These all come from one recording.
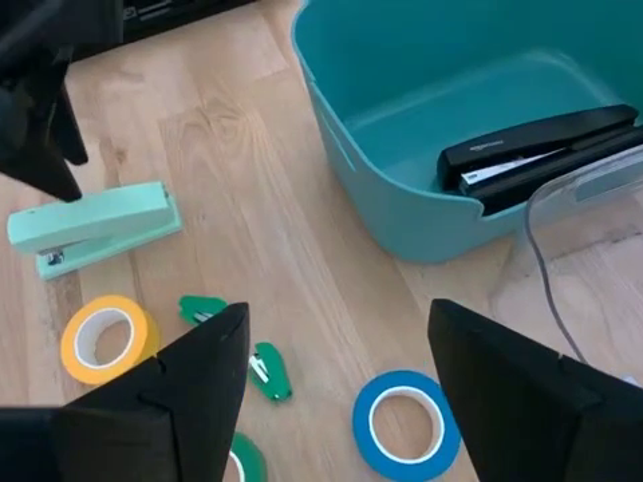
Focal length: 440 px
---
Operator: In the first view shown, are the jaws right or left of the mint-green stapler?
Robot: right
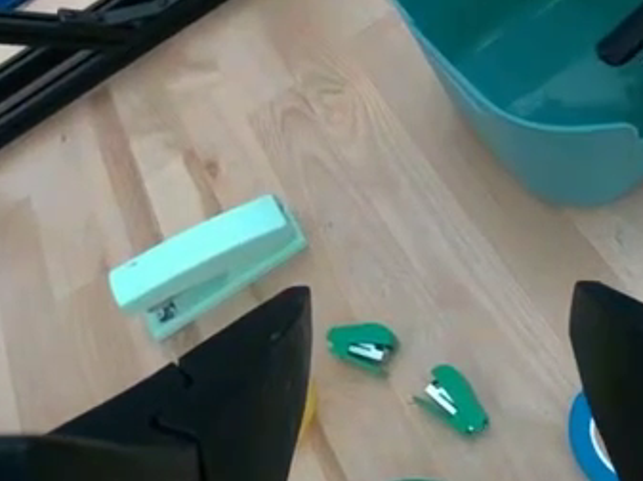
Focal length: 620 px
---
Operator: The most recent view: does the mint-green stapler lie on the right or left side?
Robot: left
